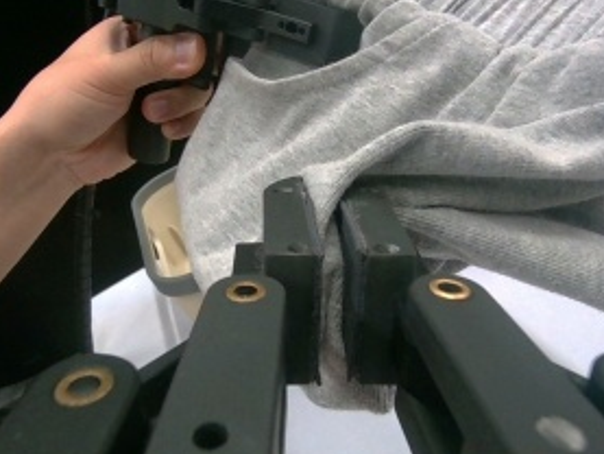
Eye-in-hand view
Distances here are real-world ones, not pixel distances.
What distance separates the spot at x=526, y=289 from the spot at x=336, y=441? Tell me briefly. 16.2 centimetres or so.
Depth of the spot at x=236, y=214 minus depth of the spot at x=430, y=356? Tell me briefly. 9.0 centimetres, approximately.
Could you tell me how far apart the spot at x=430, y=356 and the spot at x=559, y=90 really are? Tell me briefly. Approximately 8.3 centimetres.
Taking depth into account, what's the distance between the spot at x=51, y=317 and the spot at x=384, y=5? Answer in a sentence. That's roughly 133.7 centimetres.
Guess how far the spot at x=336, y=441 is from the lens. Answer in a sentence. It's about 28.4 centimetres away.
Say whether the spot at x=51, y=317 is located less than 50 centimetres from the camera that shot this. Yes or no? no
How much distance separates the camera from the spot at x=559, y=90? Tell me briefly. Depth: 11.5 centimetres.
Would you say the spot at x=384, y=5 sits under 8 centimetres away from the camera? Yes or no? no
